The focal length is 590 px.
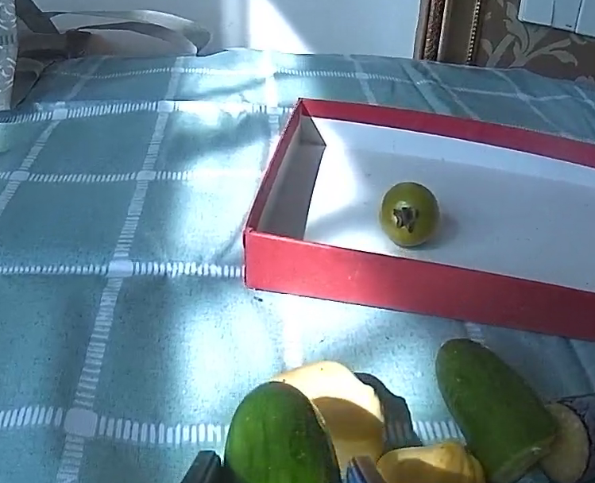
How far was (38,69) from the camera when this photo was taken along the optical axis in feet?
1.752

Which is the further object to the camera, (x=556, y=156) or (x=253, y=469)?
(x=556, y=156)

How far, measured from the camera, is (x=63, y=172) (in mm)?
390

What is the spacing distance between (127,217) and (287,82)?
0.846 ft

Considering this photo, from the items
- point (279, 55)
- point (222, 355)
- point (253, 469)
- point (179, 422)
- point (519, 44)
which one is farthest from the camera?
point (519, 44)

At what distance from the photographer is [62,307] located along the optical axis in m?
0.275

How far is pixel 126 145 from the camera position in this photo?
428 millimetres

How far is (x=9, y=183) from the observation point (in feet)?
1.218

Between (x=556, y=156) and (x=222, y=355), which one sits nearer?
(x=222, y=355)

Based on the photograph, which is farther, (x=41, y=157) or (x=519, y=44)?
(x=519, y=44)

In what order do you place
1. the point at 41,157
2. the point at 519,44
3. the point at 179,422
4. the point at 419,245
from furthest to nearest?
the point at 519,44 → the point at 41,157 → the point at 419,245 → the point at 179,422

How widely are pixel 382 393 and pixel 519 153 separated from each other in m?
0.254

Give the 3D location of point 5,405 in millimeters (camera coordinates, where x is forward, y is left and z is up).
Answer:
(221, 123, -66)

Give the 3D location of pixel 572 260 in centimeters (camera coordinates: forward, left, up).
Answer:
(34.1, -17.0, -0.8)

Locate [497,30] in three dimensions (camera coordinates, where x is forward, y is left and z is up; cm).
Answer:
(70.4, -25.6, 27.8)

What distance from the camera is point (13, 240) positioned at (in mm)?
319

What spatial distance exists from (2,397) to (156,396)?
0.068 meters

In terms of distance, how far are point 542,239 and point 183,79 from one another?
35.3 centimetres

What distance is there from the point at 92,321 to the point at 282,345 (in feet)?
0.299

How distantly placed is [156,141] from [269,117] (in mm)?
95

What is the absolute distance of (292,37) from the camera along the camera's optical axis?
0.784 m

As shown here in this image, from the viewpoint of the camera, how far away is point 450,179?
409 mm

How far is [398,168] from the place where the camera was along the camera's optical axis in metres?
0.414
